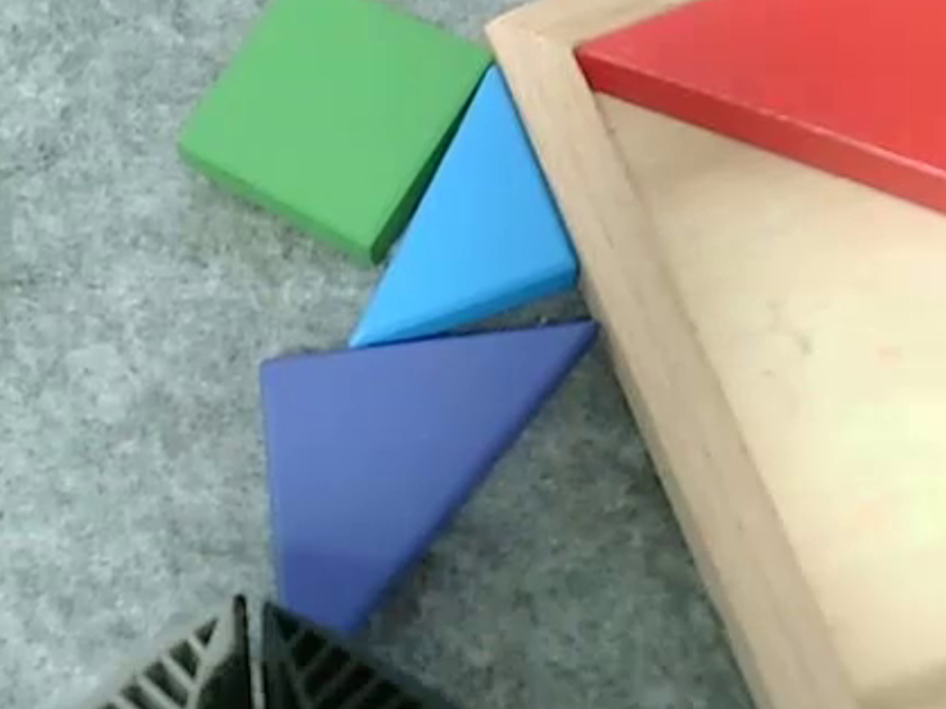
Q1. Measured horizontally, which side edge of the photo is a shorter distance from the wooden tray at (x=852, y=364): left or right?
A1. right

Q2. If the green square were pushed straight toward the light blue triangle at (x=486, y=249), which way would it move from the camera's view, left or right?
A2. right

Q3. If the robot grabbed the dark blue triangle at (x=384, y=436) when it meant to grab the red triangle at (x=913, y=64), did it err to the left or right?
A3. left

Q4. A mislabeled point sits on the light blue triangle at (x=486, y=249) although it was supposed to mark the green square. Is the mistake an offset to the right or left?
A4. right

